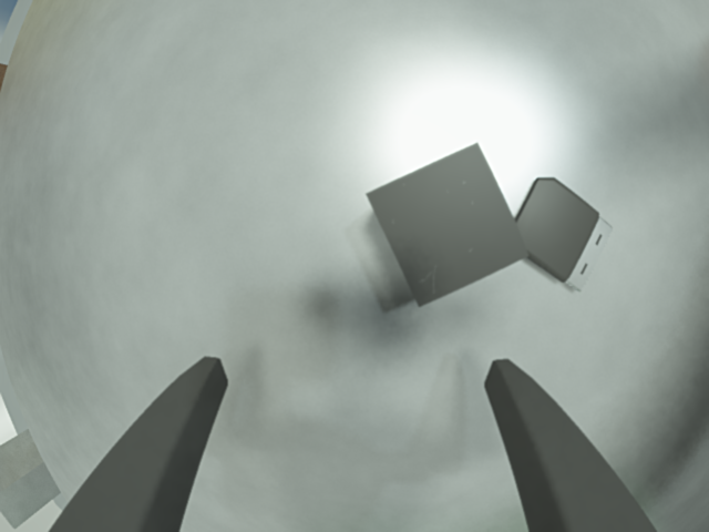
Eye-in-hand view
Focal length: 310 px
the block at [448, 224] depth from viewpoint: 88 mm
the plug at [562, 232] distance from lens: 109 mm
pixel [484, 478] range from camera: 139 mm
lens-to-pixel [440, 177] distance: 86 mm
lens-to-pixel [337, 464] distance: 152 mm
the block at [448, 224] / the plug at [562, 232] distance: 62 mm
